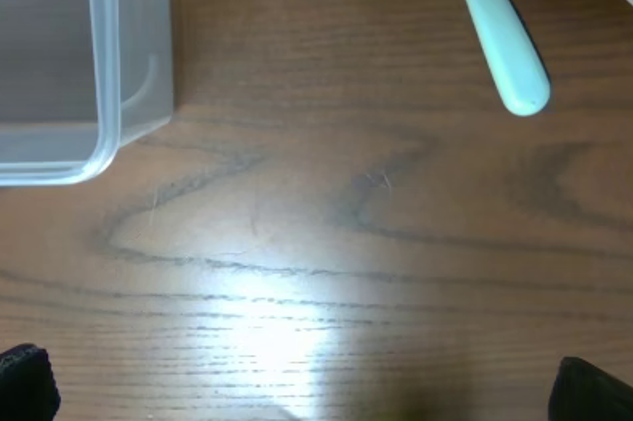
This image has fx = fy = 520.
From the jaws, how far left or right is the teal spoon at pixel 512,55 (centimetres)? right: 9.9 centimetres
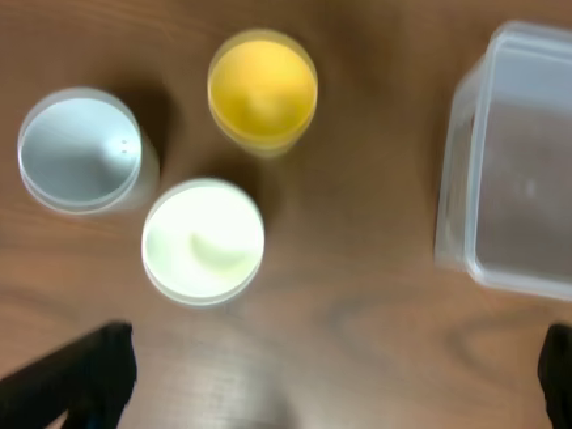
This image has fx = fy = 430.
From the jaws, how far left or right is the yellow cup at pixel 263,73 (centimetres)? left: 5.3 centimetres
